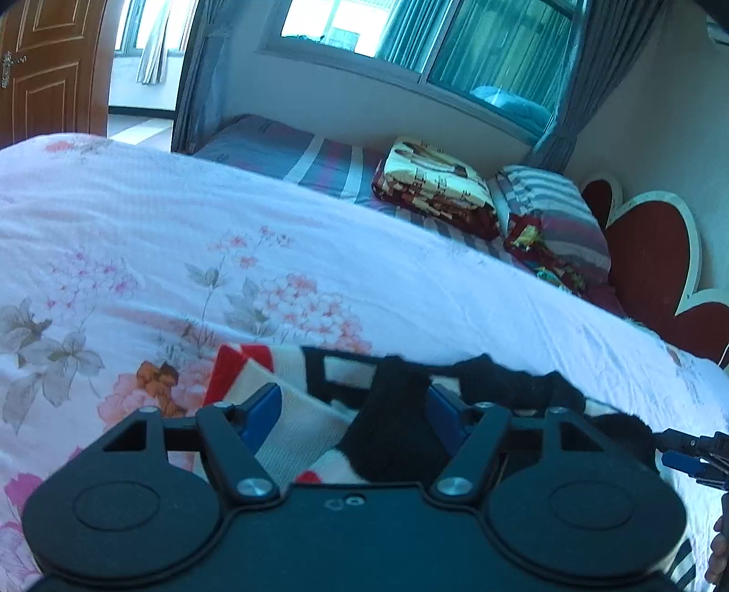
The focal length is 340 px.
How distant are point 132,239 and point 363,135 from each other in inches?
63.39

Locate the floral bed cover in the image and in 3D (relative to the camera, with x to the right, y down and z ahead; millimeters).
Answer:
(319, 227), at (-40, -92, 377)

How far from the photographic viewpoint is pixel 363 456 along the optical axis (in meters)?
0.18

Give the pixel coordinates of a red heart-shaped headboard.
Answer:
[651, 255]

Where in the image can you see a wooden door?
(50, 68)

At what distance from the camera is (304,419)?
0.19 meters

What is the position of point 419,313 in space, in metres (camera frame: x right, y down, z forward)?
(0.063, 0.005, 0.322)

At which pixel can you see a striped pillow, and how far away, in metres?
[551, 214], 1.215 metres

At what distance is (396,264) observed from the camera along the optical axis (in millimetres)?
372

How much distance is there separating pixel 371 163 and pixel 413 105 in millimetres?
438

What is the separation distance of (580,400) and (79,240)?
20.41 inches

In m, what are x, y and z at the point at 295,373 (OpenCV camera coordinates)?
(-0.038, 0.041, 0.212)

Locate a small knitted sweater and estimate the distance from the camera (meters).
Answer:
[296, 428], 0.181 meters

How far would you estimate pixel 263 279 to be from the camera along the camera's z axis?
0.29m

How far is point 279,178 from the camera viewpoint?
1088 mm

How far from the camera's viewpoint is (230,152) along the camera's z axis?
1.15m

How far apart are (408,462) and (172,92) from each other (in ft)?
12.25

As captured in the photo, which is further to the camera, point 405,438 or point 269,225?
point 269,225

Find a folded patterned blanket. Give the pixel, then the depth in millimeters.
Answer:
[433,182], 1142 millimeters

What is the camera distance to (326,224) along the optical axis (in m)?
0.39

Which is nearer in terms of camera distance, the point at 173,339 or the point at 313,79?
the point at 173,339

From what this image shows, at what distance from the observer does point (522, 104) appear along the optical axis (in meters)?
1.74

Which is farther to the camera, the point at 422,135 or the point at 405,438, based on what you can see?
the point at 422,135
